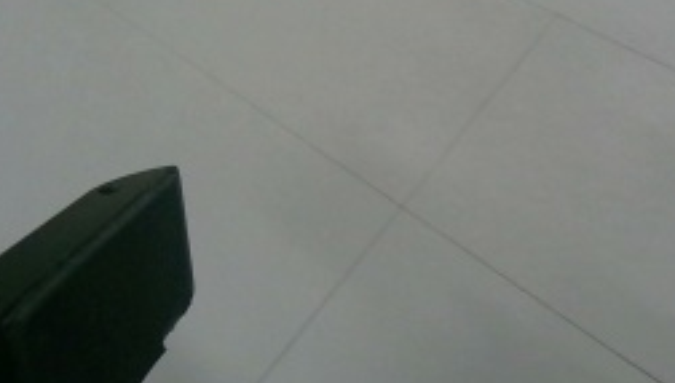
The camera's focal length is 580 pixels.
nearest to cam (point (x=178, y=111)|point (x=330, y=287)) - Point (x=330, y=287)
deeper of point (x=448, y=148) and point (x=108, y=68) - Point (x=108, y=68)
point (x=223, y=322) distance from viewpoint - 188 mm
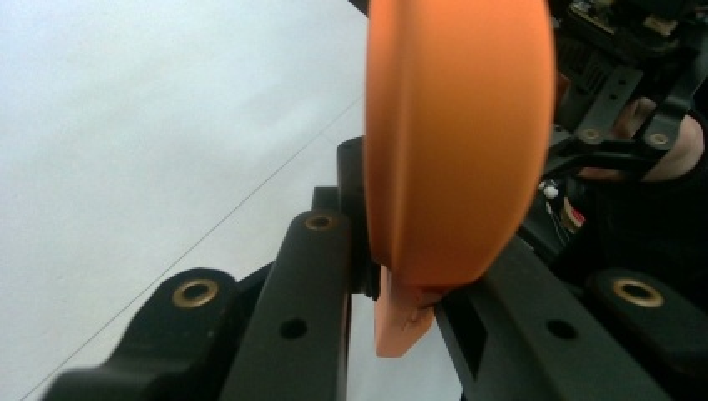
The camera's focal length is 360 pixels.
nearest to cam (point (x=206, y=376)|point (x=273, y=214)) - Point (x=206, y=376)
deeper of point (x=288, y=40) and point (x=323, y=283) - Point (x=288, y=40)
point (x=189, y=149) distance from viewpoint - 247 mm
